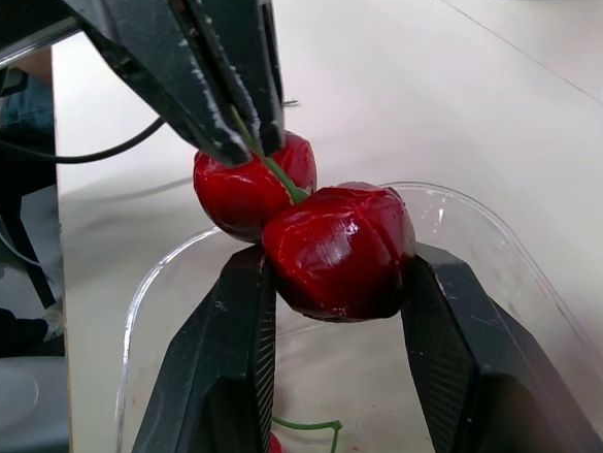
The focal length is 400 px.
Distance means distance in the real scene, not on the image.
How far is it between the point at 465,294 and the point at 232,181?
5.7cm

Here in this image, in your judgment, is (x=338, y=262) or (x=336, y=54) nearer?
(x=338, y=262)

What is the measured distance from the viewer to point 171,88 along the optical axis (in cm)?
6.5

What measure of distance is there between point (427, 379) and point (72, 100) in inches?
16.58

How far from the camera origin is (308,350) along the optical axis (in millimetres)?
212

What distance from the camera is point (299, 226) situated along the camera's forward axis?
7.7cm

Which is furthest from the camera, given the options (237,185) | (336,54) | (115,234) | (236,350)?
(336,54)

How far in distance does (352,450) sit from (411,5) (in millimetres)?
393

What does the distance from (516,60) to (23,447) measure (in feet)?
1.69

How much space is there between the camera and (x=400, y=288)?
7.8 centimetres

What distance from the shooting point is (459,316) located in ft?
0.21

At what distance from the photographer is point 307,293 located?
0.252 ft

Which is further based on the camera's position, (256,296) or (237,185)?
(237,185)

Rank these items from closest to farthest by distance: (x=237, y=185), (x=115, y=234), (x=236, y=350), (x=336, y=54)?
(x=236, y=350) → (x=237, y=185) → (x=115, y=234) → (x=336, y=54)

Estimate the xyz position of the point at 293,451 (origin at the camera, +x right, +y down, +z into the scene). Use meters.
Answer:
(-0.004, 0.104, 0.187)

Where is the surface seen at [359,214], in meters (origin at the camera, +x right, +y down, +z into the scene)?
(0.011, -0.002, 0.075)

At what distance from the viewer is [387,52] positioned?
1.166 feet

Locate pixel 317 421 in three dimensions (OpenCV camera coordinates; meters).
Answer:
(0.008, 0.092, 0.192)

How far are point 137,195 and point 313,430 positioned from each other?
20.4cm

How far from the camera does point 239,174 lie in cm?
9.5

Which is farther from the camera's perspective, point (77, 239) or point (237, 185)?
point (77, 239)

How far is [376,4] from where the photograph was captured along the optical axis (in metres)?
0.40

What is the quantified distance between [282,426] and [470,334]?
15.8 cm
